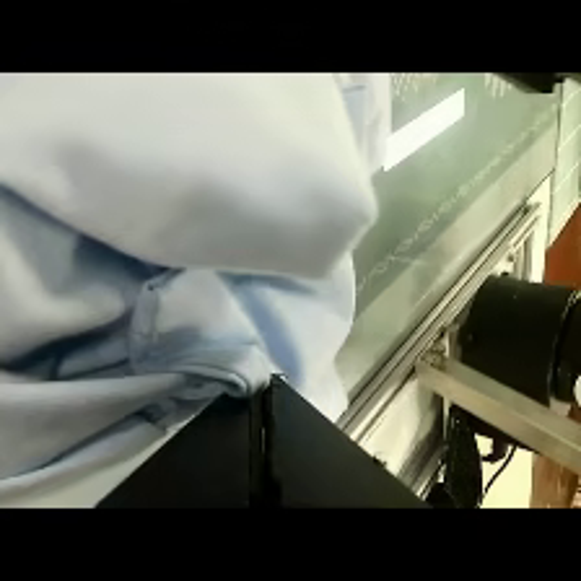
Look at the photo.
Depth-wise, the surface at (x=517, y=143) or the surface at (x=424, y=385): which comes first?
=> surface at (x=424, y=385)
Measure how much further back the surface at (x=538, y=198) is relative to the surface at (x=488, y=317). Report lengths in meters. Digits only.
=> 0.148
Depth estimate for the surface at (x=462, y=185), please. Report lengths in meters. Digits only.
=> 0.491
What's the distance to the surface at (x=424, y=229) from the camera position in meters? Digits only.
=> 0.451
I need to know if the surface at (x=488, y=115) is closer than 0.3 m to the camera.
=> No.
